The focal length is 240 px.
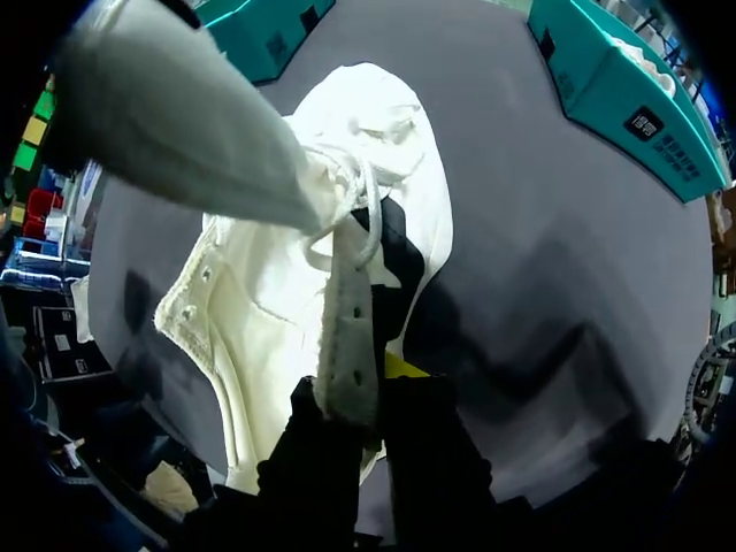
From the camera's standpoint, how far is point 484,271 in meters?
0.199

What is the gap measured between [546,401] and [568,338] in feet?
0.228

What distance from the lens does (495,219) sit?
0.662 feet

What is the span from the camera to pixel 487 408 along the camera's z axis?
184mm

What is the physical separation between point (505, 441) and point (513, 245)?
0.664ft

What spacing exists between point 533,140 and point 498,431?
0.310 m

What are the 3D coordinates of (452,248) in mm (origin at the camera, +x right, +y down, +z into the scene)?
(69, -14, 205)

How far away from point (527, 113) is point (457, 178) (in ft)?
0.468

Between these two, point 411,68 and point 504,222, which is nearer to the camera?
point 504,222

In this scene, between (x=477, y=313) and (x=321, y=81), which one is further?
(x=321, y=81)

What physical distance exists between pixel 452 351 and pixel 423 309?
4.6 centimetres

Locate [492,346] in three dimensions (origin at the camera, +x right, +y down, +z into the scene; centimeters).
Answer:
(10.7, 7.4, 19.1)

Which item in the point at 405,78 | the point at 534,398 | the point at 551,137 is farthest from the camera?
the point at 405,78

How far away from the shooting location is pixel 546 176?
0.196 metres

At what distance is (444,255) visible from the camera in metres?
0.202

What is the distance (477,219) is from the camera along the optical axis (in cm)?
20.4

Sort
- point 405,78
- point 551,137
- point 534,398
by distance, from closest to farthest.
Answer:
point 534,398
point 551,137
point 405,78

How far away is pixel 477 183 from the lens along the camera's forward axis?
0.679 feet

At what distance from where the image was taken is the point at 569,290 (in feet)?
0.598

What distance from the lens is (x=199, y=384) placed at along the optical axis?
0.232 m

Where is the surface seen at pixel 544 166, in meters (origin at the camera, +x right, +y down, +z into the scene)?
(0.182, -0.105, 0.197)

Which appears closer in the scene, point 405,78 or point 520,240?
point 520,240

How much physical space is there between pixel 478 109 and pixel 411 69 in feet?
0.334
